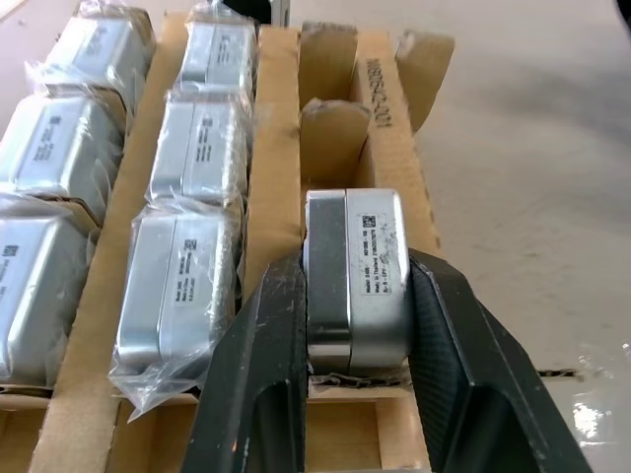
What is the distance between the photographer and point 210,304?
0.294 ft

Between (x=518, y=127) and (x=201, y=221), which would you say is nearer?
(x=201, y=221)

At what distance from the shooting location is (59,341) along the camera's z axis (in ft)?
0.30

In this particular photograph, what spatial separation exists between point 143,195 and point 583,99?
250 millimetres

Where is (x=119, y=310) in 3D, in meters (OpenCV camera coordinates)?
(-0.049, 0.018, 0.097)

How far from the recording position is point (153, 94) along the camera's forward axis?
14.9 cm

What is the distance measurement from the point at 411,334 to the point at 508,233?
115 millimetres

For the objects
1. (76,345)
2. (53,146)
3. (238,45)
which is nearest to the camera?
(76,345)

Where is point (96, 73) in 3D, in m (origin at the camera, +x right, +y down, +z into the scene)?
(-0.078, -0.059, 0.135)

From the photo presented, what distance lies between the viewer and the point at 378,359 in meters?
0.08

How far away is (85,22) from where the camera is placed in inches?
5.88

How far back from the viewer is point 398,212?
0.09 meters

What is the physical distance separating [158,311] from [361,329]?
0.05 m

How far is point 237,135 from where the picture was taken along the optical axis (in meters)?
0.12

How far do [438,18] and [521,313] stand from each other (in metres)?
0.21

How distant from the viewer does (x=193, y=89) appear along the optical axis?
13.3cm

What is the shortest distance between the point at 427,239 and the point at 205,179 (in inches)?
2.63

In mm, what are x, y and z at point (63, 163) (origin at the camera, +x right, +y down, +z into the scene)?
(-73, -22, 111)

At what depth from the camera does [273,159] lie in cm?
12.9

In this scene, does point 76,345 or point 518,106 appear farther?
point 518,106

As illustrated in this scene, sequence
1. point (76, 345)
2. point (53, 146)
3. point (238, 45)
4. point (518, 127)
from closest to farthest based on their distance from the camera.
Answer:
point (76, 345) < point (53, 146) < point (238, 45) < point (518, 127)

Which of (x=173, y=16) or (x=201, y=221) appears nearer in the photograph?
(x=201, y=221)

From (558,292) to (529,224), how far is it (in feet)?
0.11
